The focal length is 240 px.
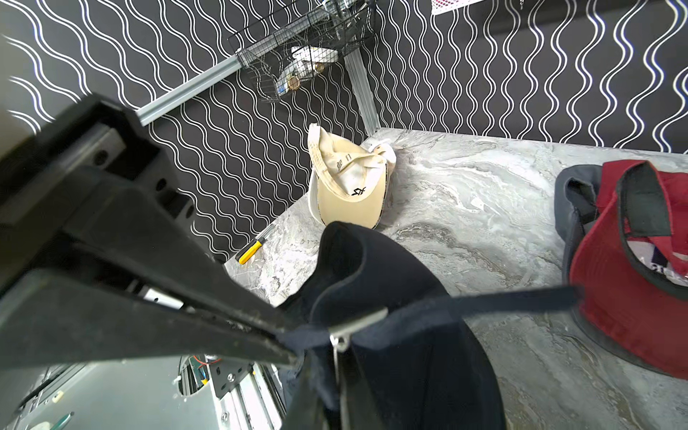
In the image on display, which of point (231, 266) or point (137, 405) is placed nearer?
point (137, 405)

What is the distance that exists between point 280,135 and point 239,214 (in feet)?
0.882

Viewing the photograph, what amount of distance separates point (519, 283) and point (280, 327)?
1.371 ft

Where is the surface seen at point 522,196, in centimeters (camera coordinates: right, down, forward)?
(36.9, -2.5, 46.8)

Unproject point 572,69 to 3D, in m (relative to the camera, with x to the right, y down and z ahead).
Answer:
(0.462, -0.252, 0.462)

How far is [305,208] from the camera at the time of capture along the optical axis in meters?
0.746

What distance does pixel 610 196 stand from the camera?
11.63 inches

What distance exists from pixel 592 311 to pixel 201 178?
80.4cm

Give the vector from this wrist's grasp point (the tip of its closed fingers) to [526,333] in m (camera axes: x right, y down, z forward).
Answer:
(0.256, 0.102, 0.224)

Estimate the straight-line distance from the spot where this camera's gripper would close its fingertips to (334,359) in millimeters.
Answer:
18

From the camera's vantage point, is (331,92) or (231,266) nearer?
(231,266)

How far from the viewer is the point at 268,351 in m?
0.080

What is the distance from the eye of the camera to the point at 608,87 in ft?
1.437

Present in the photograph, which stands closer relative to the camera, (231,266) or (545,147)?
(545,147)

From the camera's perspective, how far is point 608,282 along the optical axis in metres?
0.286

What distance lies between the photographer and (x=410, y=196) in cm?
59.4

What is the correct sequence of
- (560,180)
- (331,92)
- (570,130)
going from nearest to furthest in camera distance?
1. (560,180)
2. (570,130)
3. (331,92)

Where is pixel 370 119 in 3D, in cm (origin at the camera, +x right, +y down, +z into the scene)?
(14.8, -34.1, 96.6)

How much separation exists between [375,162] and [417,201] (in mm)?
134

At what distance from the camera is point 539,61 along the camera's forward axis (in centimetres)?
49.2

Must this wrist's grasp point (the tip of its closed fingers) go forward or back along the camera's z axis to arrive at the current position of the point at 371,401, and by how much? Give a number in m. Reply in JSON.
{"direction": "back", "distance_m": 0.032}

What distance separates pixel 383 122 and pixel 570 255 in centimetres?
75.6

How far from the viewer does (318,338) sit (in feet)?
0.271

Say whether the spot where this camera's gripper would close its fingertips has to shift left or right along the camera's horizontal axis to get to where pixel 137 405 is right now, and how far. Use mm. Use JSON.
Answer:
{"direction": "left", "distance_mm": 388}

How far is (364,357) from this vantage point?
0.084 meters

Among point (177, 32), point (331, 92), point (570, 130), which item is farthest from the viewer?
point (331, 92)

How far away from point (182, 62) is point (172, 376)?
65.5cm
